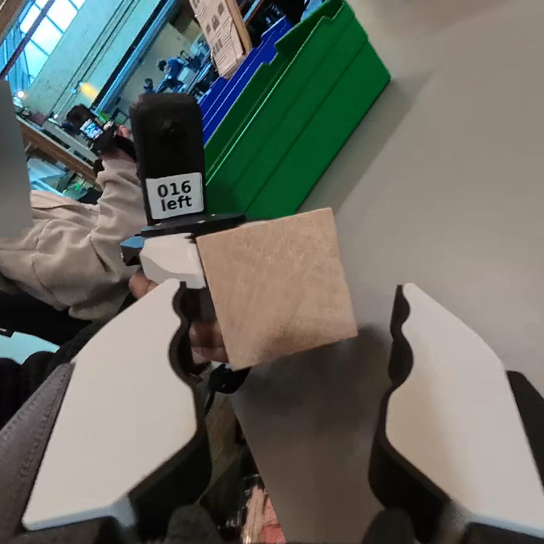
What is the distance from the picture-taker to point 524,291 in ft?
0.604

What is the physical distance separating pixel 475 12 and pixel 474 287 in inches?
12.79

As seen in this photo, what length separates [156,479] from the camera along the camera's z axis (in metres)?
0.064

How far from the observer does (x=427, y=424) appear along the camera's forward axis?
0.239 feet

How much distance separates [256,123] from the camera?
415mm

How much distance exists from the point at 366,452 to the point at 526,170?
18.6 centimetres

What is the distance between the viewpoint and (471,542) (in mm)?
56

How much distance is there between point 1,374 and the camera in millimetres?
401

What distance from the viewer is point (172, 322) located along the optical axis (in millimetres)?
105

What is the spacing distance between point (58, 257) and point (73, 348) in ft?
2.149

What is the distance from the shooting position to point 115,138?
3.266 feet

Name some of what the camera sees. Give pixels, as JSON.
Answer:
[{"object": "blue bin", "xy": [240, 79]}]

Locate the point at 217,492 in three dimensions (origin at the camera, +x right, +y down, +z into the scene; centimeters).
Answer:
(-5.3, 22.2, 37.8)

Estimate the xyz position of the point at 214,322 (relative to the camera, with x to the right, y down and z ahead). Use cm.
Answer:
(-3.6, 3.4, 25.3)
